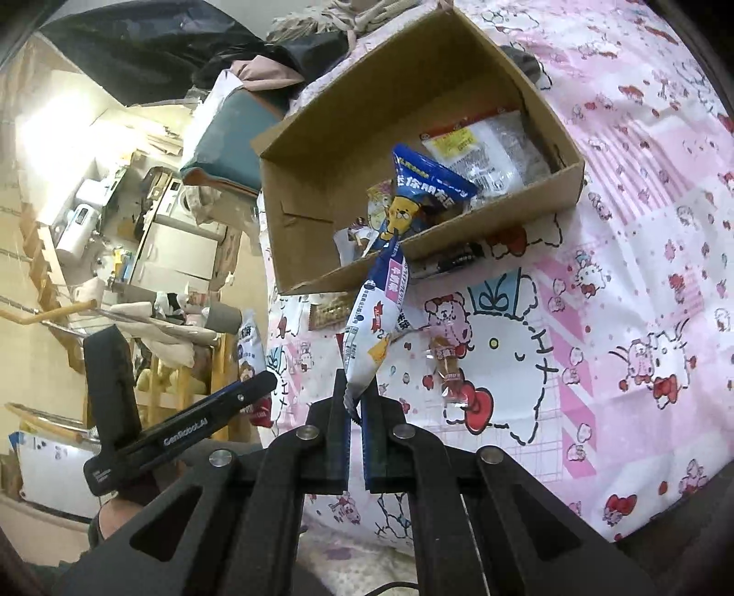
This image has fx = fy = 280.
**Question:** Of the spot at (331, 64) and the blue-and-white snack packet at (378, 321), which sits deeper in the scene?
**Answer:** The spot at (331, 64)

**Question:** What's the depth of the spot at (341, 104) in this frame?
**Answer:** 24.4 centimeters

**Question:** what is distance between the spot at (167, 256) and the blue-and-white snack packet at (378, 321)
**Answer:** 280.5 centimeters

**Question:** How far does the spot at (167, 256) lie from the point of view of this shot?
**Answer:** 222.1 centimeters

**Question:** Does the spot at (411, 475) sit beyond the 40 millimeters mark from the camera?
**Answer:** Yes

